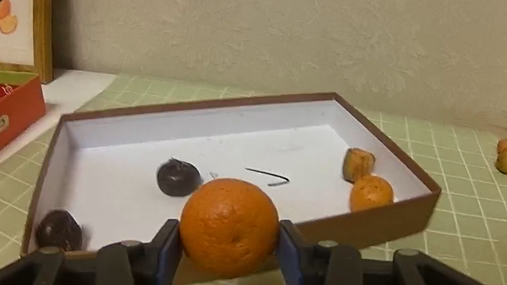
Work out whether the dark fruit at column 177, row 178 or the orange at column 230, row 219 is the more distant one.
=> the dark fruit
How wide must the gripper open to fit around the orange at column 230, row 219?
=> 38 millimeters
